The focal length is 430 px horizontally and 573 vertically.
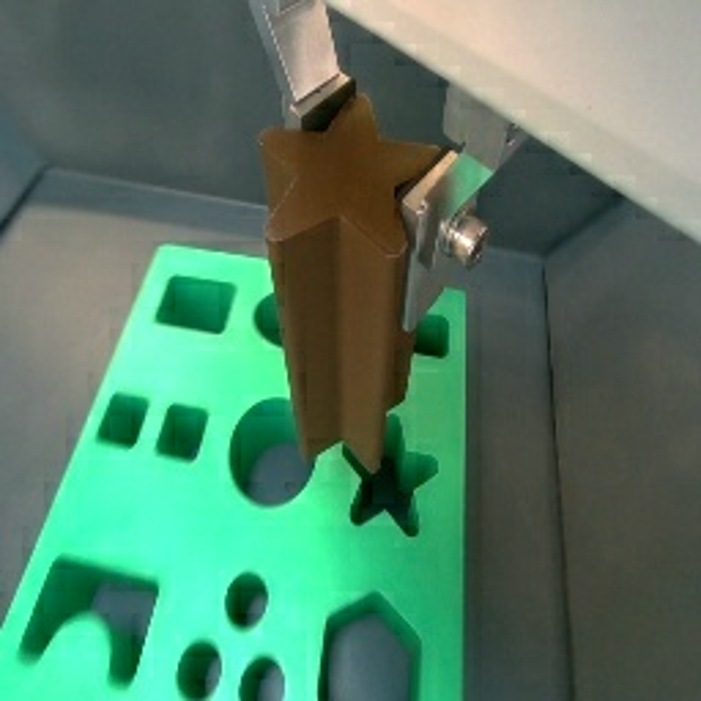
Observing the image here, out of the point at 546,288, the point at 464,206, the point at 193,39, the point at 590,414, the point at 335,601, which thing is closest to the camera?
the point at 464,206

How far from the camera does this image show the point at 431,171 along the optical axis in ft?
0.354

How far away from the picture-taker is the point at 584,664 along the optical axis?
0.244 metres

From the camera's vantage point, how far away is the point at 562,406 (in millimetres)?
313

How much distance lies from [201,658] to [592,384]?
0.282 meters

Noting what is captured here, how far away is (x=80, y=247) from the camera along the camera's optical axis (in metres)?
0.398

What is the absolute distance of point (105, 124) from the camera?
0.404 metres

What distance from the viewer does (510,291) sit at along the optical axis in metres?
0.371

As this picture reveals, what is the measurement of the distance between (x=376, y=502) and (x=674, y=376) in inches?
7.48

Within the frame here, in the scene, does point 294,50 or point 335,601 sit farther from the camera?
point 335,601

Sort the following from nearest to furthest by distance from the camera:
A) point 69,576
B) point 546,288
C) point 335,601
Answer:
point 335,601, point 69,576, point 546,288

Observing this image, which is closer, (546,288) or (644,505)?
(644,505)

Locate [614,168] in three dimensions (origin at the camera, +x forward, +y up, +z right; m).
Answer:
(0.069, 0.022, 0.044)

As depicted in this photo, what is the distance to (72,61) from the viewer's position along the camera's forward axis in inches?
14.58

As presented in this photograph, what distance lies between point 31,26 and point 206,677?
1.343 ft

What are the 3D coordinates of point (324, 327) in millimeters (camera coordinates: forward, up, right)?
(131, 5, -6)

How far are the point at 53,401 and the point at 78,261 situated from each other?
4.44 inches

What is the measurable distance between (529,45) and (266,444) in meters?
0.257

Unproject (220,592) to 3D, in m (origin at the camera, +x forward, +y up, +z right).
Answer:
(0.222, -0.095, -0.064)

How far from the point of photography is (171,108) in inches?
14.92

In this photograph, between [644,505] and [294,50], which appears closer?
[294,50]

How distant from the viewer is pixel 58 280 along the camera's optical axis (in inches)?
14.96

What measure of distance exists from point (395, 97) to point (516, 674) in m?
0.308
